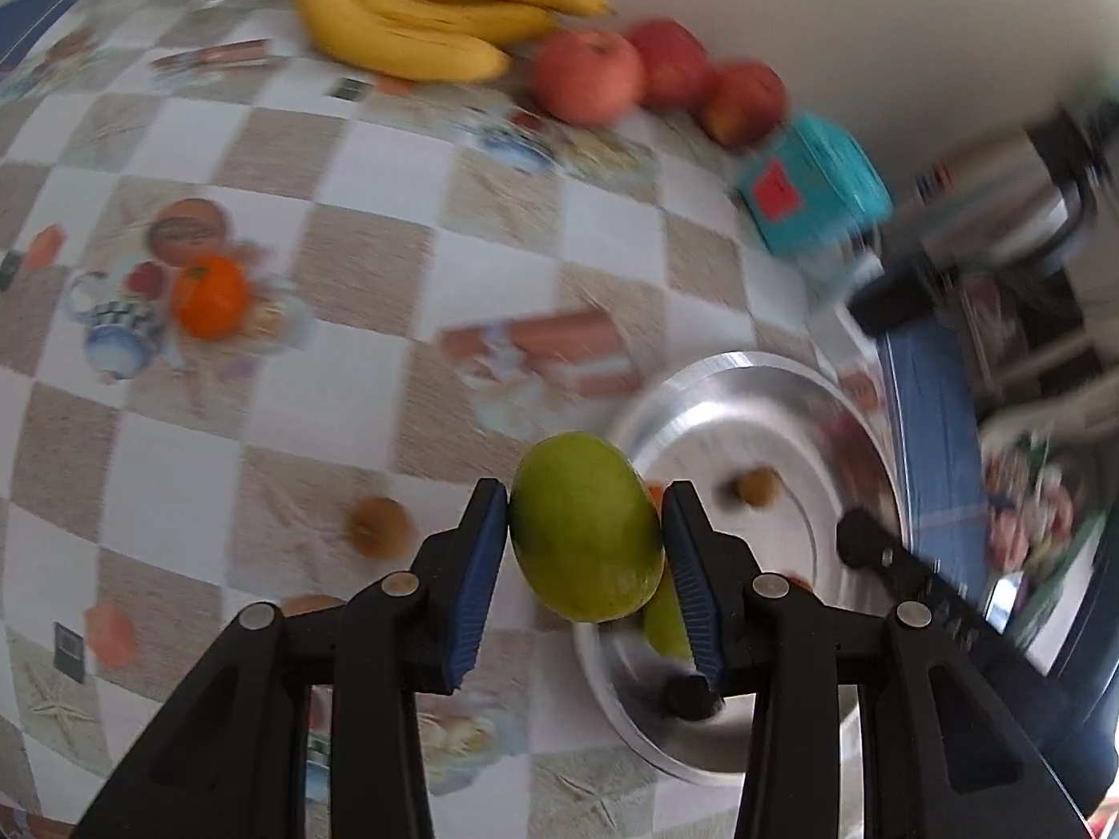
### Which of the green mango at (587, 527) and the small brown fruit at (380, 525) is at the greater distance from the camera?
small brown fruit

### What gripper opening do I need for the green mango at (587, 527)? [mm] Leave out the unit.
35

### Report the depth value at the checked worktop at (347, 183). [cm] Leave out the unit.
22.4

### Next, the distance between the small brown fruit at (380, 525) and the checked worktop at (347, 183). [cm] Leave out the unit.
17.2

